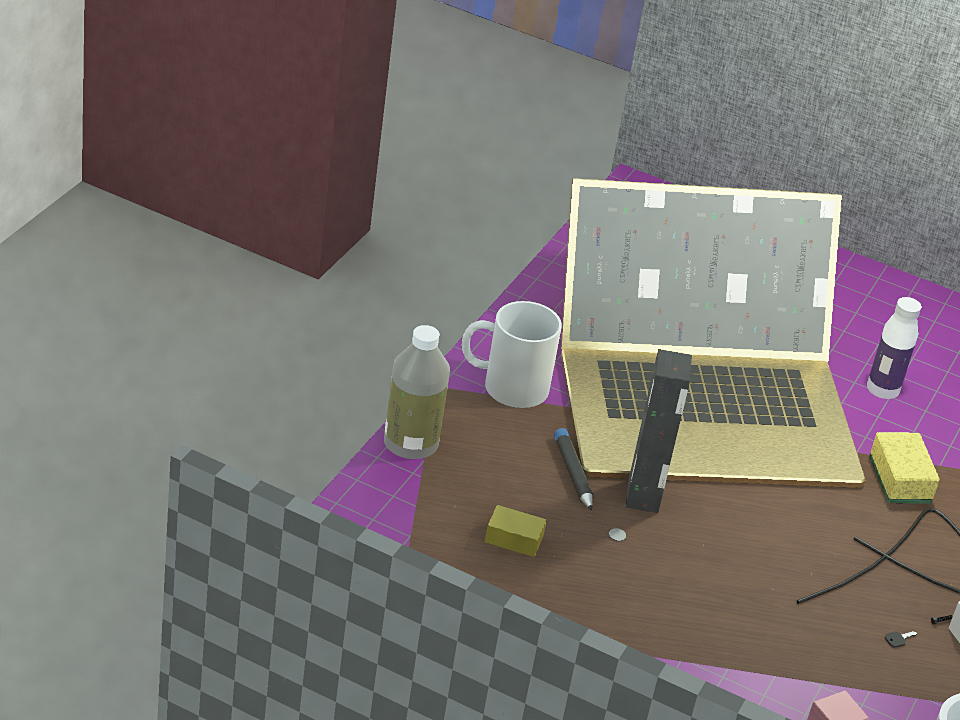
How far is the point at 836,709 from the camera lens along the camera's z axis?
7.443 feet

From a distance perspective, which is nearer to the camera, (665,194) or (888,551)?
(888,551)

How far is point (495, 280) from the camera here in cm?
392.5

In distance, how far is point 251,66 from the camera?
3668mm

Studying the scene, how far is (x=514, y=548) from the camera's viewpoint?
2454mm

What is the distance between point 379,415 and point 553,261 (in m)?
0.763

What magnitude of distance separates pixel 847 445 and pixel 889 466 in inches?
3.04

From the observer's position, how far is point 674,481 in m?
2.587

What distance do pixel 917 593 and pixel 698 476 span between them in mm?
291

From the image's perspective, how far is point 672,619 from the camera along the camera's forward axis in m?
2.404

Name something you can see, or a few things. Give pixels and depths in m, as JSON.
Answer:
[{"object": "block", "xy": [515, 530], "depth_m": 2.445}, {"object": "box", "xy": [658, 430], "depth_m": 2.462}]

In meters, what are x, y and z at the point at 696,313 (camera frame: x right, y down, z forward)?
(0.276, -0.059, 2.761)

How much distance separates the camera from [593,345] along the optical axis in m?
2.748

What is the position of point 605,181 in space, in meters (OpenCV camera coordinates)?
(0.158, -0.225, 2.726)

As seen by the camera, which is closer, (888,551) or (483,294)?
(888,551)

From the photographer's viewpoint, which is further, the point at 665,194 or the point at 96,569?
the point at 96,569

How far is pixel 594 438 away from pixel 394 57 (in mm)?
2038

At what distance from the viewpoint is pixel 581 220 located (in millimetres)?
2727
